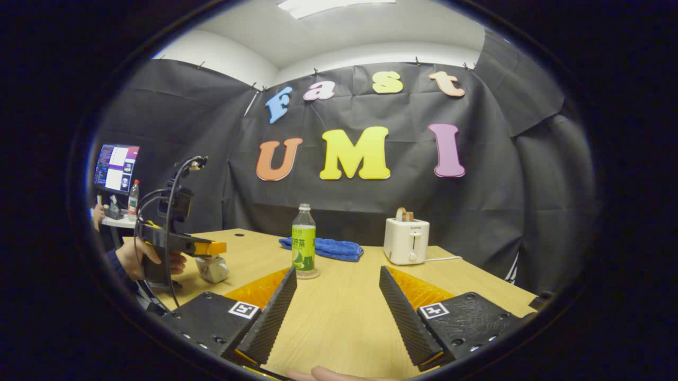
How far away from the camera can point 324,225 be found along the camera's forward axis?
81.9 cm

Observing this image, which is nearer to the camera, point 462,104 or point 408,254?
point 408,254

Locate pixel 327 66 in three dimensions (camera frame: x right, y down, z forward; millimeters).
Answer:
(-116, -1282, 1087)

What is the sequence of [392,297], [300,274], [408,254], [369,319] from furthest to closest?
[408,254], [300,274], [369,319], [392,297]

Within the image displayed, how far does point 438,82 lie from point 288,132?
3.470 feet

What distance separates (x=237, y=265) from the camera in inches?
15.76

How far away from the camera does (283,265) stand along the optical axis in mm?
460

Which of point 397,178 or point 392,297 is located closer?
point 392,297

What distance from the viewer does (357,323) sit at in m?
0.204

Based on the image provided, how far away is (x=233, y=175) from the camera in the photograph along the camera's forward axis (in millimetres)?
1059

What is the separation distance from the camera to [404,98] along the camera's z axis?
790 millimetres

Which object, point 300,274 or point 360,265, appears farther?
point 360,265

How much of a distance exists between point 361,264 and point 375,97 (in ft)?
3.257

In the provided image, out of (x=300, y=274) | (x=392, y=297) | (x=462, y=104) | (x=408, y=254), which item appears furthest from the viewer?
(x=462, y=104)

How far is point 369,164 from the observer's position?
2.582 ft

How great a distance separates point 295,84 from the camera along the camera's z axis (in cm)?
110.7

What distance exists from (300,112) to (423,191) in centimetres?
94.6

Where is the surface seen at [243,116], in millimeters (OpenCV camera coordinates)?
(-855, -784, 1186)

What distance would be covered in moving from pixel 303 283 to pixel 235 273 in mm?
190

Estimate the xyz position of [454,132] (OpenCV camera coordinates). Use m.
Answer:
(0.564, -0.349, 0.646)

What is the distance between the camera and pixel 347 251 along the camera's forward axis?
56.0 centimetres

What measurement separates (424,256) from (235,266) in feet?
1.920

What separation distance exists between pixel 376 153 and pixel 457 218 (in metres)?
0.521
